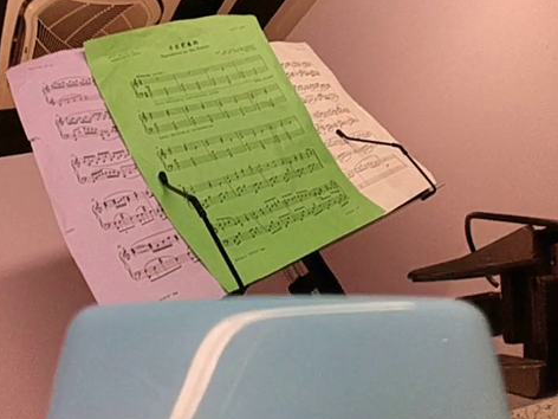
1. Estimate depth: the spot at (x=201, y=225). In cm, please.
I'd estimate 30.8 cm.
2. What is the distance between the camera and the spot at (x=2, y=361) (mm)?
Its depth is about 538 mm.
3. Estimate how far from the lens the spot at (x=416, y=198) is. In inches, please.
Approximately 18.1 in.
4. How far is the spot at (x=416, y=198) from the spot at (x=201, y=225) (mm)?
Roughly 271 mm in a straight line.
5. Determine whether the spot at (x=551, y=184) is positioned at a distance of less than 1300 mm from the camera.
yes
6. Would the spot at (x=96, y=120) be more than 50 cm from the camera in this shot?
no
